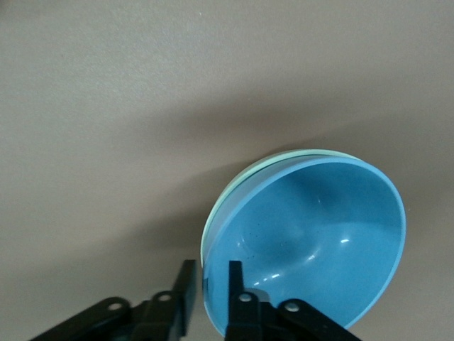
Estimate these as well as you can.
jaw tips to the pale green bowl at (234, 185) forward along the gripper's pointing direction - 20 millimetres
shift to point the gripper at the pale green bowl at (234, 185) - Right: 14 millimetres, up: 53 millimetres
